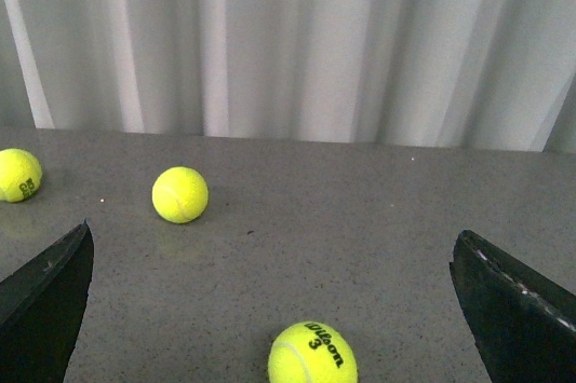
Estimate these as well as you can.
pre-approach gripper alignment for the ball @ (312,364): 1.9 in right / 8.5 in down
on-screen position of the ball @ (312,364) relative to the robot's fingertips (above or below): below
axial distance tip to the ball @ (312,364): 4.2 in
